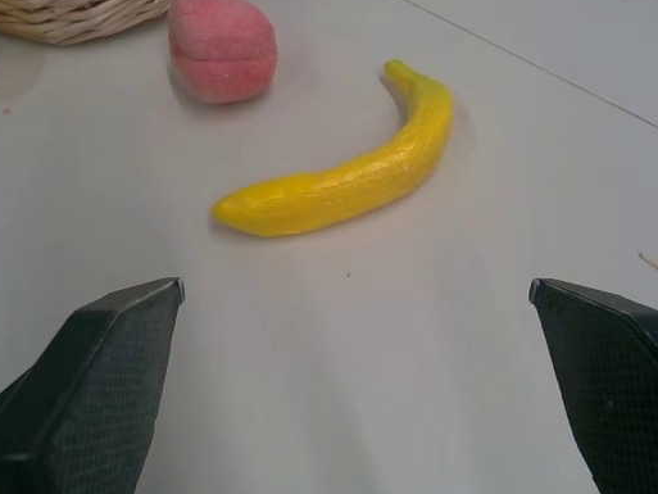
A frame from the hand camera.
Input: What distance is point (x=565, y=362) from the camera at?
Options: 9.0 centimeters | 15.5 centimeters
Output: 9.0 centimeters
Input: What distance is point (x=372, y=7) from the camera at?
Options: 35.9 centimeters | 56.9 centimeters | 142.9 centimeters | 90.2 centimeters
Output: 35.9 centimeters
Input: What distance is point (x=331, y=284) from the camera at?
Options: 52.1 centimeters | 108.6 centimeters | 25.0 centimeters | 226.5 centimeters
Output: 25.0 centimeters
